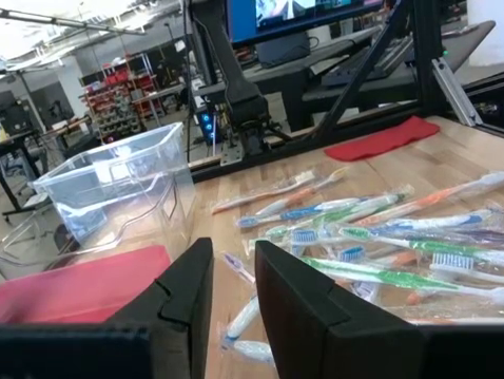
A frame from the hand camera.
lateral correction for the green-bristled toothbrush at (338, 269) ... right: 0.108m
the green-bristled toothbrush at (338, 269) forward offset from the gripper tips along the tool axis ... 0.158m
